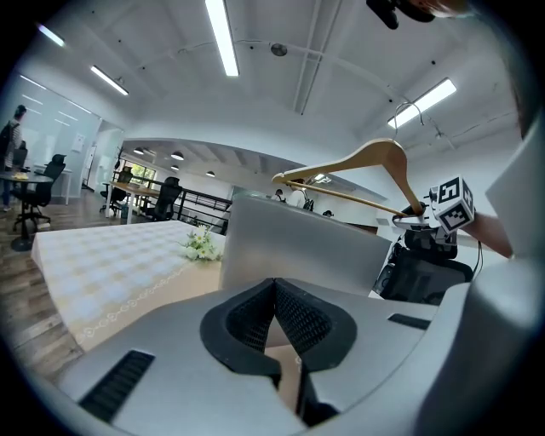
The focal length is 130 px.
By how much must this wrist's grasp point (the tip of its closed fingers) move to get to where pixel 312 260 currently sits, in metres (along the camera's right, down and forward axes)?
(0.046, 0.005, 0.057)

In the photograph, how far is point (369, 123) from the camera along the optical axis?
94.15 inches

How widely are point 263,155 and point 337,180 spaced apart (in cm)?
211.0

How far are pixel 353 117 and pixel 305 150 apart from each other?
1572 millimetres

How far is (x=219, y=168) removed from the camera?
210.57 inches

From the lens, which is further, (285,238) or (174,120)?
(174,120)

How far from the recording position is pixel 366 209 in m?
3.899

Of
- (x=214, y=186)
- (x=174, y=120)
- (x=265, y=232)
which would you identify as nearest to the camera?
(x=265, y=232)

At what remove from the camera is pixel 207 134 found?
288.5 centimetres

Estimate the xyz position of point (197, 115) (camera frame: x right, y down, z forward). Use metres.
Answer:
(-2.132, -2.918, 2.796)

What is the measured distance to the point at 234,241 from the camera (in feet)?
0.530

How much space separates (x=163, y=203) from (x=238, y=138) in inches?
91.49

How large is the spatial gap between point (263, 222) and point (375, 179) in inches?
168.61

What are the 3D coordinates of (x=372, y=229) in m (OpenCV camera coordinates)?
(3.125, 0.384, 3.430)

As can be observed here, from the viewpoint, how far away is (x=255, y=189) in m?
5.567

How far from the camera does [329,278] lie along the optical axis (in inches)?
7.15

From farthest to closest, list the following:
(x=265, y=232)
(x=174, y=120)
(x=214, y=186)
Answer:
(x=214, y=186)
(x=174, y=120)
(x=265, y=232)

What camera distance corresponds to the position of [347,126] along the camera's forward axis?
2803mm

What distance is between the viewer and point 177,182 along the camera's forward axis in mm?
2231

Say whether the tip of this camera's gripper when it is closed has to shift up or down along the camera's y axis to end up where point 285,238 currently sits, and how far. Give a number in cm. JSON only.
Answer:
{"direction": "up", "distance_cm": 2.8}

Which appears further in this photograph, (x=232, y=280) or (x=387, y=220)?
(x=387, y=220)

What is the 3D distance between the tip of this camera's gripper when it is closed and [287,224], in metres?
0.063

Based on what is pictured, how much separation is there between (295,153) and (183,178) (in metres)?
5.341

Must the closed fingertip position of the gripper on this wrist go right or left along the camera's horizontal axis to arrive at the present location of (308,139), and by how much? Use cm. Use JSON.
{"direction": "right", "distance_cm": 92.2}

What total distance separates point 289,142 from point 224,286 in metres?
3.468

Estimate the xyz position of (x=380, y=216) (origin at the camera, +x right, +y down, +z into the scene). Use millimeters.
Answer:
(3302, -16, 3280)

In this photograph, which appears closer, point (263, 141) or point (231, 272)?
point (231, 272)
